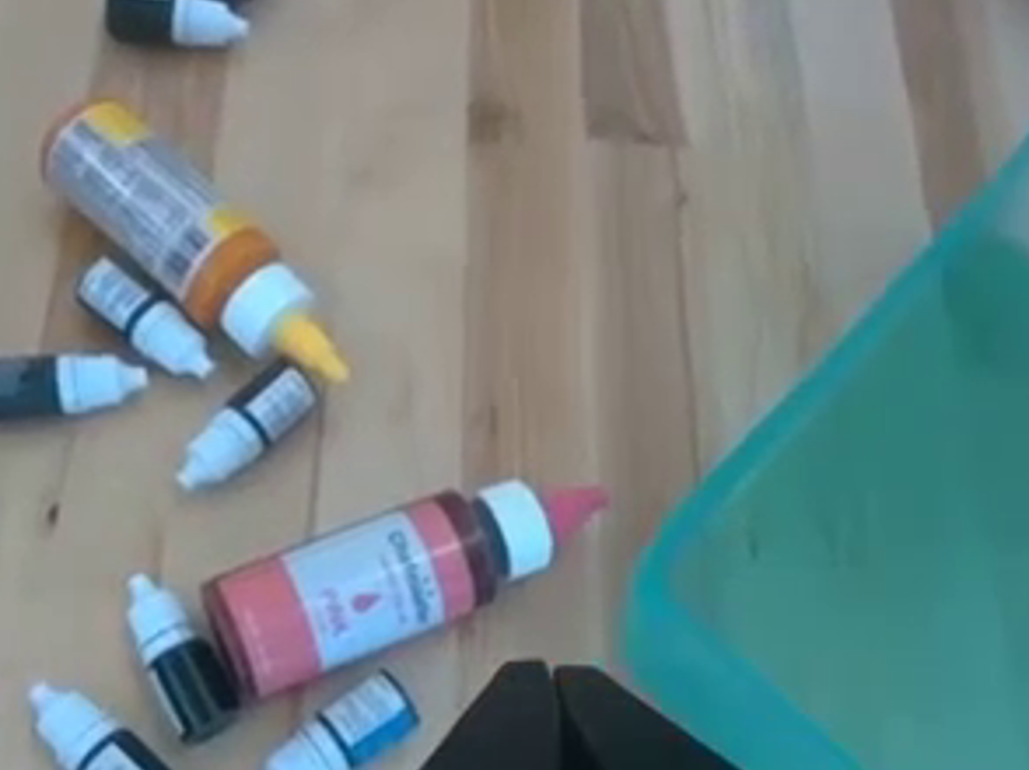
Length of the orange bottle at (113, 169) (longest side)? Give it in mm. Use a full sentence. The physical length of the orange bottle at (113, 169) comes to roughly 117 mm.
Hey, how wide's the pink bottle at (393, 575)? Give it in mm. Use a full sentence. From the image, the width of the pink bottle at (393, 575) is estimated at 34 mm.
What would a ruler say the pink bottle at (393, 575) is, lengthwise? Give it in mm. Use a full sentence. The maximum extent of the pink bottle at (393, 575) is roughly 120 mm.
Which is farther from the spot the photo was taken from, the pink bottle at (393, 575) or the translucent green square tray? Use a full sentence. Checking the pink bottle at (393, 575) against the translucent green square tray, the farther from the camera turns out to be the translucent green square tray.
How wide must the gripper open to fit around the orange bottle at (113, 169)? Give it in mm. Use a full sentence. The orange bottle at (113, 169) has a width of 32 mm.
